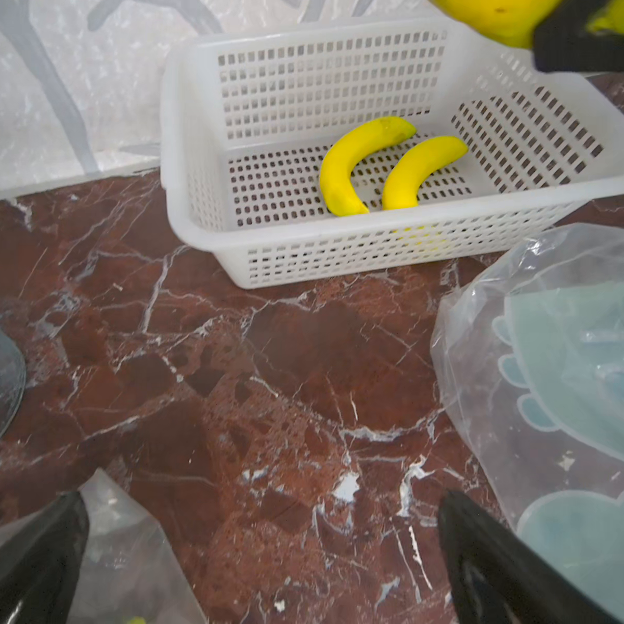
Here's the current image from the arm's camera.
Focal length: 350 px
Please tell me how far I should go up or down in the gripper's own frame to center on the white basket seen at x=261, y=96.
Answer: Move the gripper 11.1 centimeters up.
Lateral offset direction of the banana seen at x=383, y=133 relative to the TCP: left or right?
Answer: I'm going with right.
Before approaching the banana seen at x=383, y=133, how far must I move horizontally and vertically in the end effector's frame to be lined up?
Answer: Go 13.6 centimeters right and 7.6 centimeters up.
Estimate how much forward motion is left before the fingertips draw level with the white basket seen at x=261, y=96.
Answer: I'd say 38.6 centimeters.
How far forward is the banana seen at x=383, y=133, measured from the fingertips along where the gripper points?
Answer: That'd be 36.9 centimeters.
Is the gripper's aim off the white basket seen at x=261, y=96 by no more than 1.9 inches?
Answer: No
